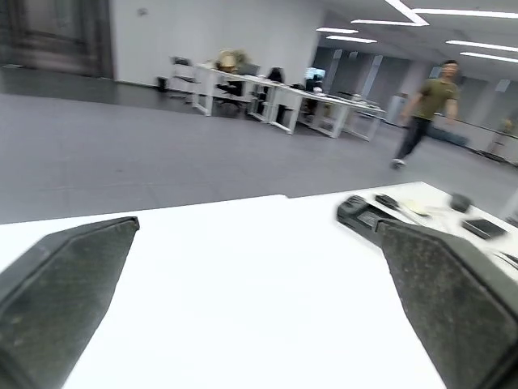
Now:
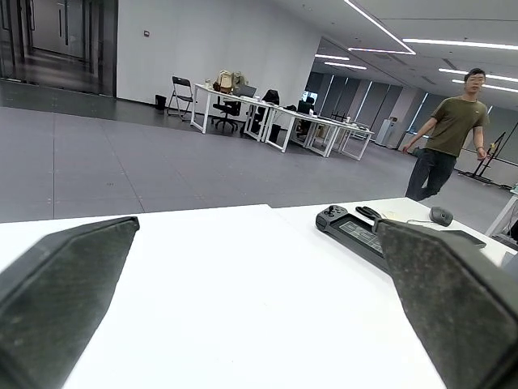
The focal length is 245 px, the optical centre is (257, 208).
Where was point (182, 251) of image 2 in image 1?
[204, 249]
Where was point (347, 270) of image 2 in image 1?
[369, 263]
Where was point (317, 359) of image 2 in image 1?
[348, 358]
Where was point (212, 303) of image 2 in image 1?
[239, 303]
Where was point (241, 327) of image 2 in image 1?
[270, 327]
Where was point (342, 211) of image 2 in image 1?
[361, 201]
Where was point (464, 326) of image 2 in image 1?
on the gripper
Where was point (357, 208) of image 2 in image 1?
[375, 197]
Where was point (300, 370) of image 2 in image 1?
[332, 371]
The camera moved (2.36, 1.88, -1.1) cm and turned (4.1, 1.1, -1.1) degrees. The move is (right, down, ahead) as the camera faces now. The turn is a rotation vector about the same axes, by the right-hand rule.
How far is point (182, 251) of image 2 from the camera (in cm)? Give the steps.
In image 1: (204, 249)
Lens distortion: small
Corrected for the turn = (204, 249) rotated by (-4.1, -1.1, 1.1) degrees = (197, 266)
Shift in x = 197 − 182 = 15 px
Pixels from centre = 197 − 257 = -60 px
Depth = (focal length × move right − pixels from centre × move ahead) ÷ shift = (245 × 2.36 − (-60) × (-1.1)) ÷ 15 = (578.2 − 66) ÷ 15 = 512.2 ÷ 15 = 34.1 cm
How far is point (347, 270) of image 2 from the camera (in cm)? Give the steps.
In image 1: (369, 263)
Lens distortion: small
Corrected for the turn = (369, 263) rotated by (-4.1, -1.1, 1.1) degrees = (364, 283)
Shift in x = 364 − 347 = 17 px
Pixels from centre = 364 − 257 = 107 px
Depth = (focal length × move right − pixels from centre × move ahead) ÷ shift = (245 × 2.36 − 107 × (-1.1)) ÷ 17 = (578.2 − (-117.7)) ÷ 17 = 695.9 ÷ 17 = 40.9 cm
